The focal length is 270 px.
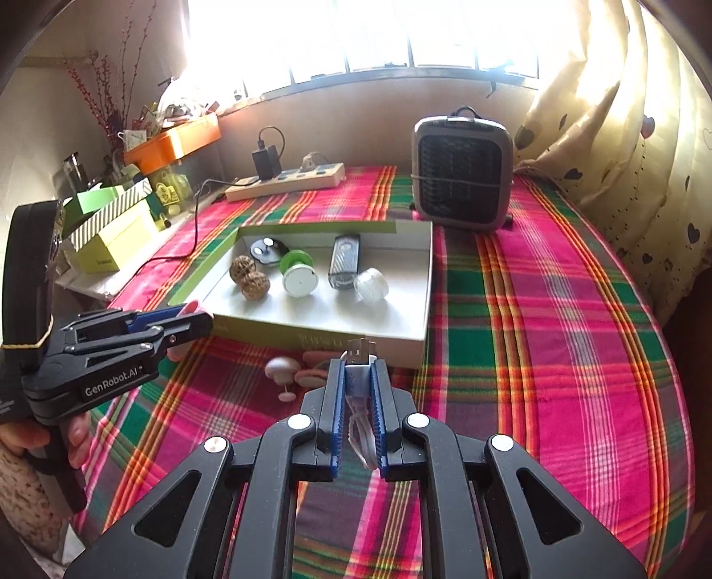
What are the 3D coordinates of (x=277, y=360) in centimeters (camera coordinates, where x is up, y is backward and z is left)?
(-4.2, -17.9, 5.2)

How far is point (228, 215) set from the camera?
18.22 inches

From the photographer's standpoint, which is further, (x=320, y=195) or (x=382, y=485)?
(x=320, y=195)

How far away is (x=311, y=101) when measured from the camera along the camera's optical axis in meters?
0.504

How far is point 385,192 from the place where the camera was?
0.421m

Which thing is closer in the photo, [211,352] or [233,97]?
[211,352]

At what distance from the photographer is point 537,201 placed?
359 millimetres

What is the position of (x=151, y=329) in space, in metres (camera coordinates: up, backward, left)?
(-0.019, -0.132, 0.122)

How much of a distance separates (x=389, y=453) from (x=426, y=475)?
0.012 metres

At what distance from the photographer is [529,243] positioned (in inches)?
10.84

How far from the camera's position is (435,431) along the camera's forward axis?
71 millimetres

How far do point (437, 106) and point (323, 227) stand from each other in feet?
1.328

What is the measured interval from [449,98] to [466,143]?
1.046 feet

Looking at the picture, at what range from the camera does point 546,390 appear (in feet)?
0.498

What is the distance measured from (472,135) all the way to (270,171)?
402mm

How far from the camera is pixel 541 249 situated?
0.865ft

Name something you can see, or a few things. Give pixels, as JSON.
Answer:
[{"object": "USB cable", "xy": [358, 374]}]

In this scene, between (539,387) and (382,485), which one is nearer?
(382,485)
